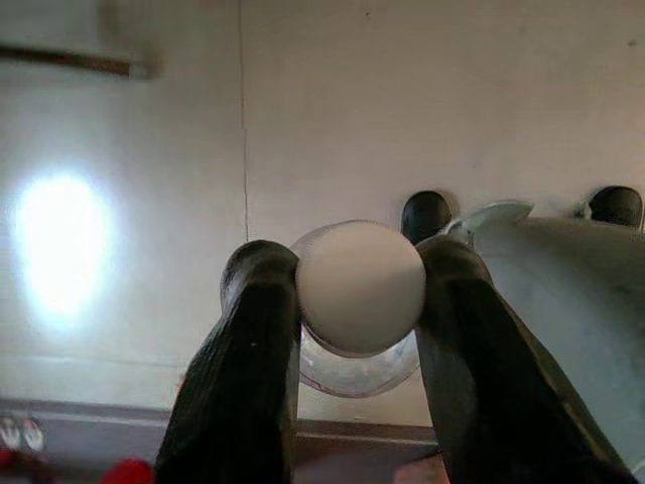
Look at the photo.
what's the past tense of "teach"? taught
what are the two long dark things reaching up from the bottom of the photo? gripper fingers
The point at (89, 194) or the white-capped bottle @ (360, 287): which one is farther away from the camera? Tell me briefly. The point at (89, 194).
Which of the point at (257, 127) or the point at (15, 278) is the shorter distance from the camera? Answer in a sentence. The point at (257, 127) is nearer.
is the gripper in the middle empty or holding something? holding something
What's farther from the viewpoint: the point at (421, 332) or the point at (102, 262)? Answer in a sentence. It would be the point at (102, 262).
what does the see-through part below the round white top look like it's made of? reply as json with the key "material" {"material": "clear plastic or glass"}
